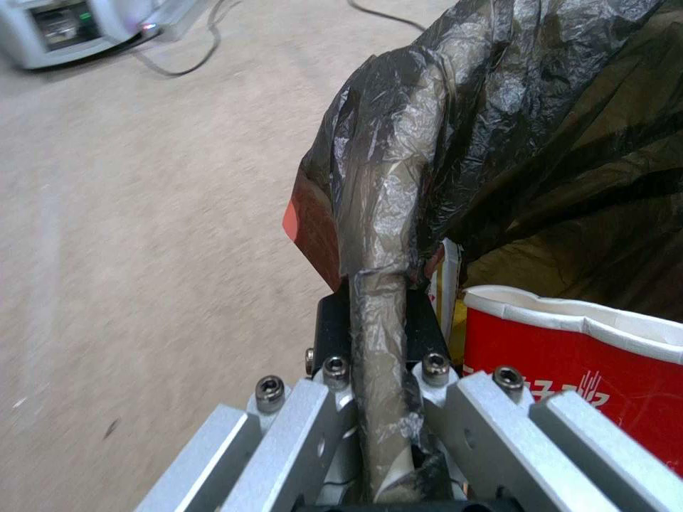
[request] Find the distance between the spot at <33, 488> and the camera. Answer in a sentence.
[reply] In this image, the depth of the spot at <33, 488> is roughly 45.8 centimetres.
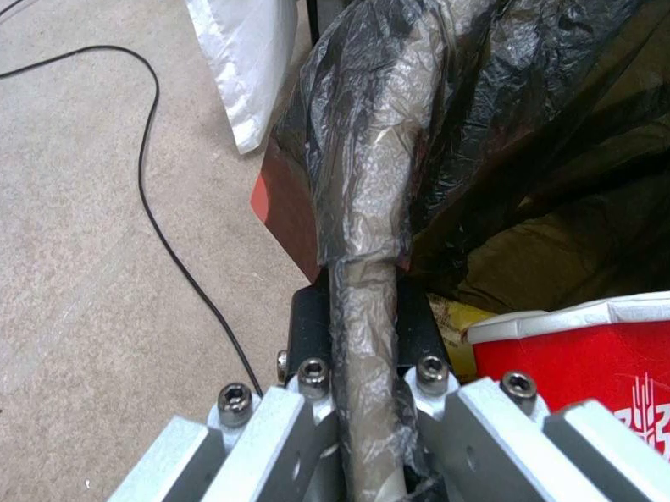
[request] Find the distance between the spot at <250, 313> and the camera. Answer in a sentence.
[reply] In this image, the depth of the spot at <250, 313> is roughly 59.3 centimetres.
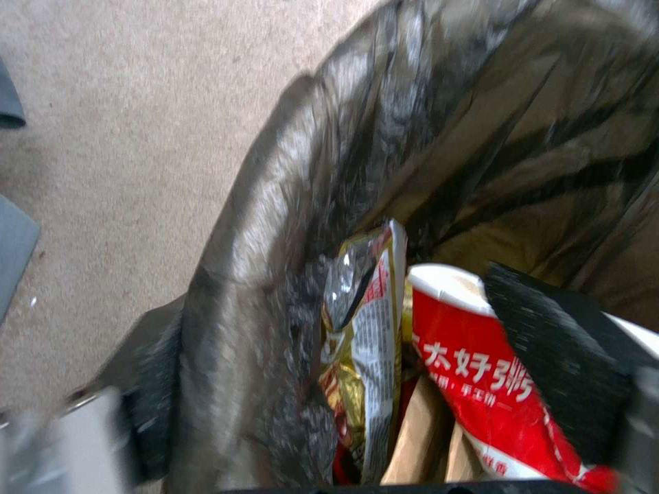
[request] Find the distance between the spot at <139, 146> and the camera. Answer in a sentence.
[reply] In this image, the depth of the spot at <139, 146> is roughly 40.0 centimetres.
